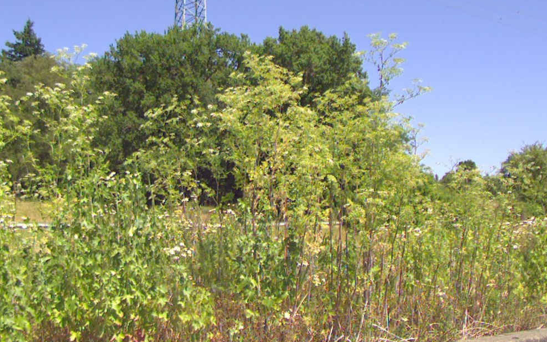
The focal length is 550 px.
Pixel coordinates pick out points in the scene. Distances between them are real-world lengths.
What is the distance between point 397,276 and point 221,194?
153 cm

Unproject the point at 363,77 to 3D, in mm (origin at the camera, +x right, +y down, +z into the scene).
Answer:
(558, -577, 3758)

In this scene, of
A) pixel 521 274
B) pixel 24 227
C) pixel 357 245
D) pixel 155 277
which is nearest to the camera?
pixel 24 227

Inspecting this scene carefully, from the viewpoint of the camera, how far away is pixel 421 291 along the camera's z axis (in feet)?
11.7

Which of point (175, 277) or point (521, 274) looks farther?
point (521, 274)

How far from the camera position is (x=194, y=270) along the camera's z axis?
10.3 feet

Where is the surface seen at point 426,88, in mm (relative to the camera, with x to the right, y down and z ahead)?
(878, -456, 3494)

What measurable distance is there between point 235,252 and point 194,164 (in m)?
0.81

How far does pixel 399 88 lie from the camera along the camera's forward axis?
354 cm

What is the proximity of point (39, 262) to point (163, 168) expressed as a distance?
1.93 m

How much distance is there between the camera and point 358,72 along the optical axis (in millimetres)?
3663

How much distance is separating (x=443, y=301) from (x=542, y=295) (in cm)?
110

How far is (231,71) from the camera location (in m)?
2.79

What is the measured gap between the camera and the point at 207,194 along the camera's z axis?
331cm

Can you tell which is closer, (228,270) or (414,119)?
(228,270)

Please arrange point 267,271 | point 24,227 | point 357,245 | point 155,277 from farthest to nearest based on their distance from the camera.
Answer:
1. point 357,245
2. point 155,277
3. point 267,271
4. point 24,227

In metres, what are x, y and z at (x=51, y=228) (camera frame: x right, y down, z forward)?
(-0.93, 0.23, 2.19)

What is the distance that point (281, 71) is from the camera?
3.00 m

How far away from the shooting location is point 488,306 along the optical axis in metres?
4.09

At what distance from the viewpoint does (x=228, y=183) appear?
3.08m

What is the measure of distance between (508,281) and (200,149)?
8.44 ft

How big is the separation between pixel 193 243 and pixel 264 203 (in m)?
0.47

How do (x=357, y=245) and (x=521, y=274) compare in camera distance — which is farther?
(x=521, y=274)
